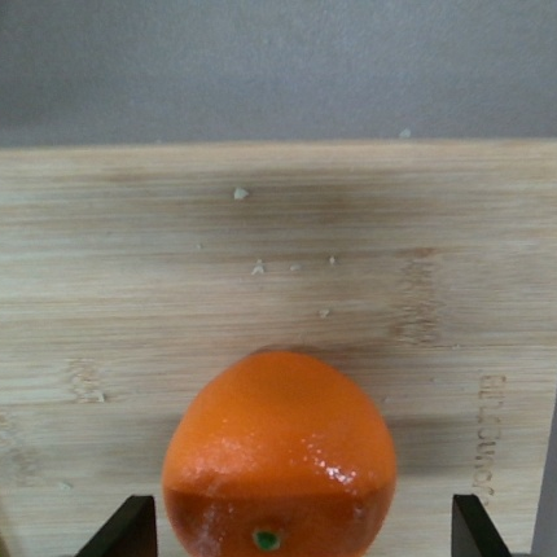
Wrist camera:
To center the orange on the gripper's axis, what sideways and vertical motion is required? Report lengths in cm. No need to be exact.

Left 1 cm and up 2 cm.

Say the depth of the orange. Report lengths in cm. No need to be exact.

14 cm.

